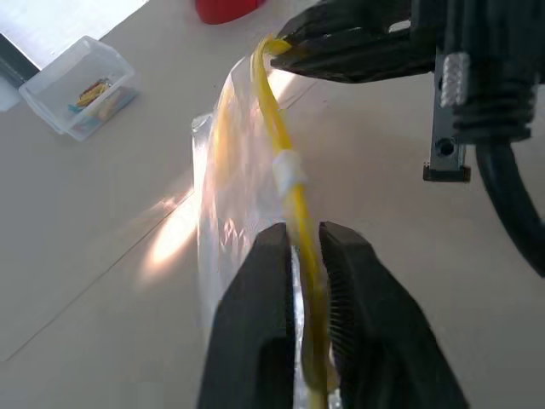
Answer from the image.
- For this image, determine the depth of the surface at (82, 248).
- 26.9 centimeters.
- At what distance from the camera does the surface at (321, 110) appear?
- 25.8 centimeters.
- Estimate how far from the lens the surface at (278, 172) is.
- 10.1 centimeters.
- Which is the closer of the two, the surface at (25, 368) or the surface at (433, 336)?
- The surface at (433, 336).
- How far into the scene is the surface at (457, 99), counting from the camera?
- 8.6 centimeters.
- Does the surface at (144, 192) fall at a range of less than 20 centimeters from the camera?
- No.
